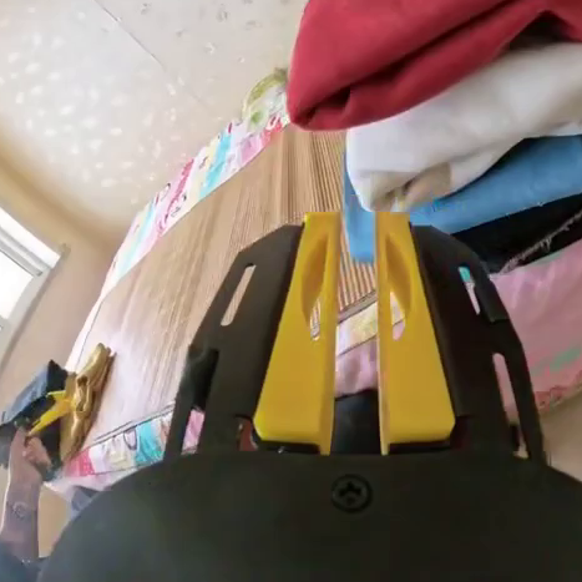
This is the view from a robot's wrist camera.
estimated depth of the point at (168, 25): 1.35 meters.
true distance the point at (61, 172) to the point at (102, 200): 0.34 meters.
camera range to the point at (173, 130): 1.76 meters.
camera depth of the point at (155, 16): 1.32 meters.
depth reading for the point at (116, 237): 2.34 meters.
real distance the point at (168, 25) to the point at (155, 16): 0.09 meters.
